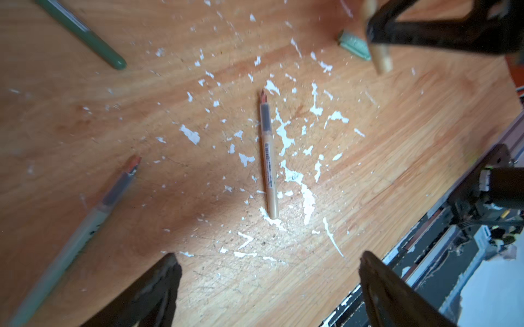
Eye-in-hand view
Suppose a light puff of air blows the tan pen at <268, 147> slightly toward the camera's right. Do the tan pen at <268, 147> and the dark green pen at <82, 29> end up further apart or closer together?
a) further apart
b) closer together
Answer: a) further apart
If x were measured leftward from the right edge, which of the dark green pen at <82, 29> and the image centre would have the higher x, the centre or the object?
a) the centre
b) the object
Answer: b) the object
